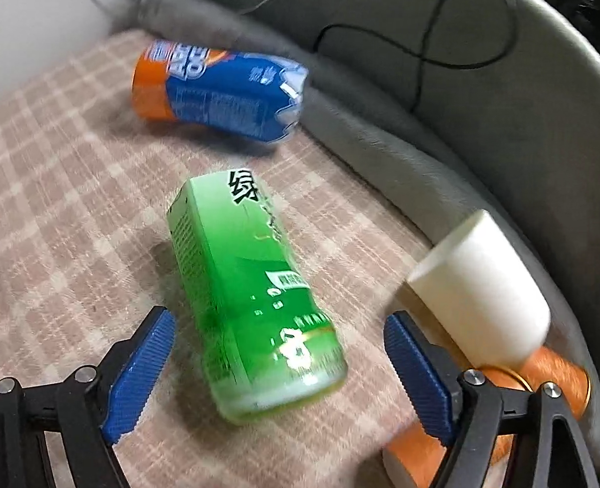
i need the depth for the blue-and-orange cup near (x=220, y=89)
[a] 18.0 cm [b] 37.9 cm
a
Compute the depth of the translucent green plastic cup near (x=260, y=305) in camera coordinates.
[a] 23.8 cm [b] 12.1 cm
b
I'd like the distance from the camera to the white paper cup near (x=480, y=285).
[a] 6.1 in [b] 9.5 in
a
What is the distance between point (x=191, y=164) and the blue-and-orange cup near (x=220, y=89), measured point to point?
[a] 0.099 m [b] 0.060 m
b
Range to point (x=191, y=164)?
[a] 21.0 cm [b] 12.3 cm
a
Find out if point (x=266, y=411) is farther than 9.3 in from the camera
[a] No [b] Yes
a
